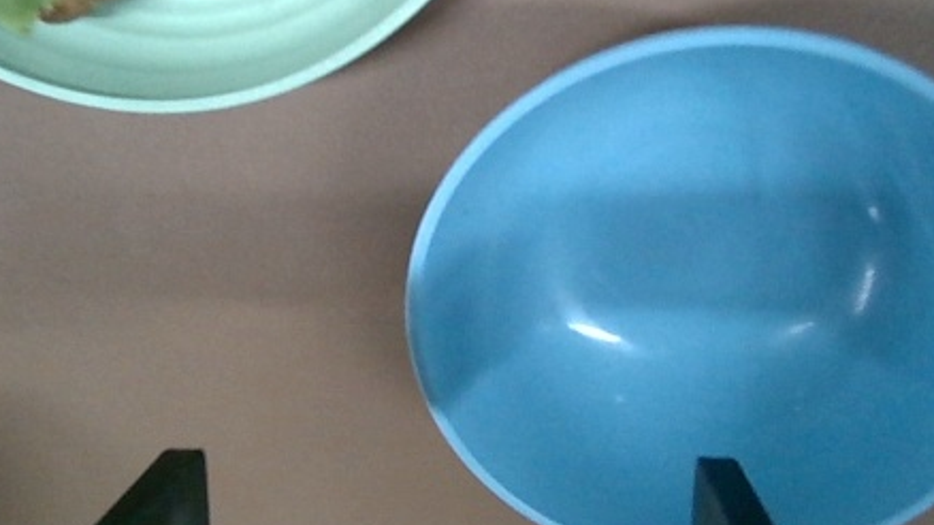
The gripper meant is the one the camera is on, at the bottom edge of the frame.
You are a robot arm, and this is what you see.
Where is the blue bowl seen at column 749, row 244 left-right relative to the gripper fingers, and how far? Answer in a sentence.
Relative to the jaws, the side-to-side position of the blue bowl is 7.6 cm right.

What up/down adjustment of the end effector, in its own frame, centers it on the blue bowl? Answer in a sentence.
To line the gripper up with the blue bowl in its own frame, it must move 4.2 cm up.

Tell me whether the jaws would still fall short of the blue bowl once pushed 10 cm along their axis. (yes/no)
No

